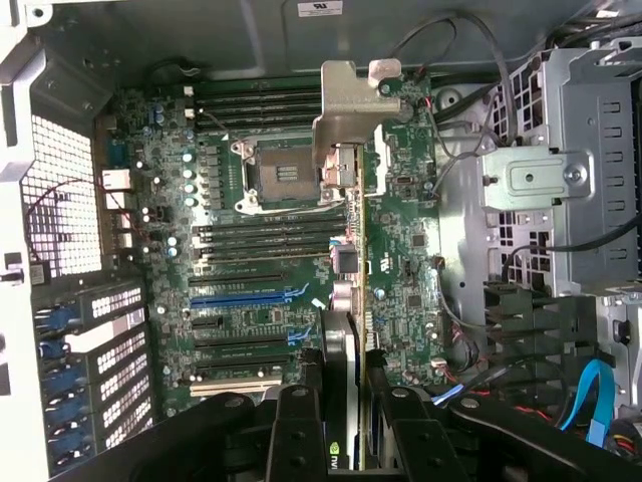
Could you estimate how far the motherboard is from the camera? Use a full sentence.
=> The range from the camera to the motherboard is 37.4 cm.
In the real world, how wide is the silver metal bracket at pixel (520, 178)? Use a full sentence.
=> The real-world width of the silver metal bracket at pixel (520, 178) is close to 4.7 cm.
Range to the silver metal bracket at pixel (520, 178)? Use a full sentence.
=> From the lens, the silver metal bracket at pixel (520, 178) is about 30.4 cm away.
